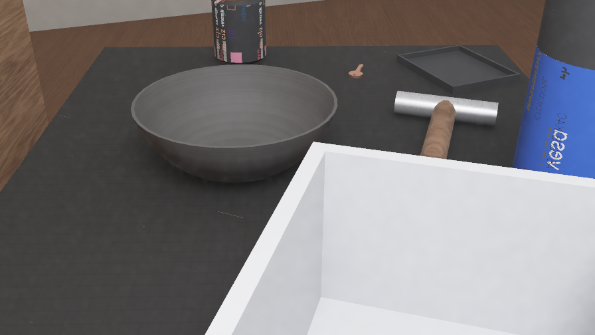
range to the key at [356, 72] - 826 millimetres
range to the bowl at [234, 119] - 672 millimetres
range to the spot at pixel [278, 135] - 655 millimetres
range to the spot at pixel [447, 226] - 391 millimetres
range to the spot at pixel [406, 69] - 846 millimetres
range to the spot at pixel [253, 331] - 284 millimetres
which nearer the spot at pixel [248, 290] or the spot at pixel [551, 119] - the spot at pixel [248, 290]
